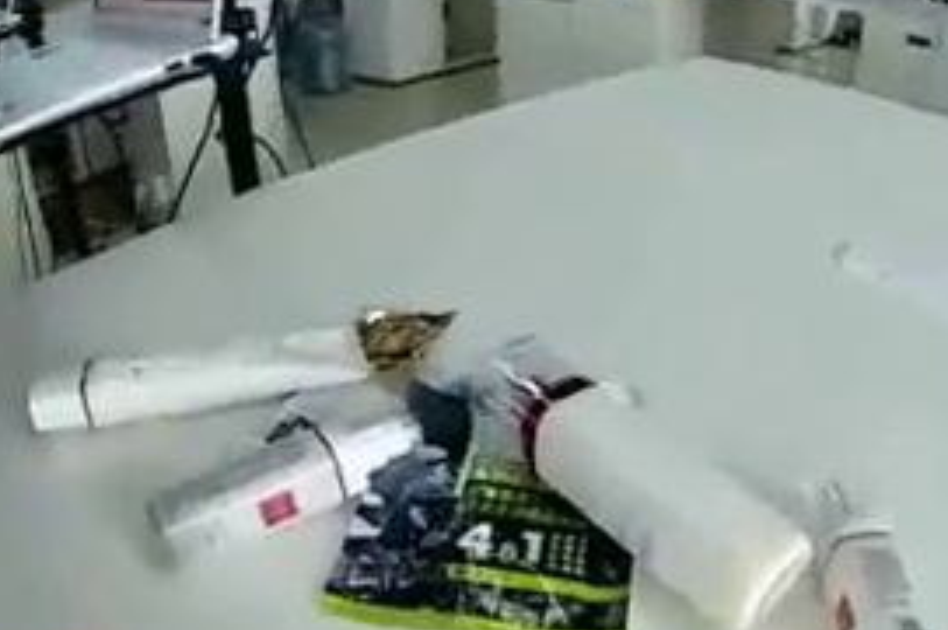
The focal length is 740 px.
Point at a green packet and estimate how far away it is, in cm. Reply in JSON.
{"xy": [460, 551], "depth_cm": 28.2}
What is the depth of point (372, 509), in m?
0.300
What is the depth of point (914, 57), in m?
1.877
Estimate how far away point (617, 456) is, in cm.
28.3
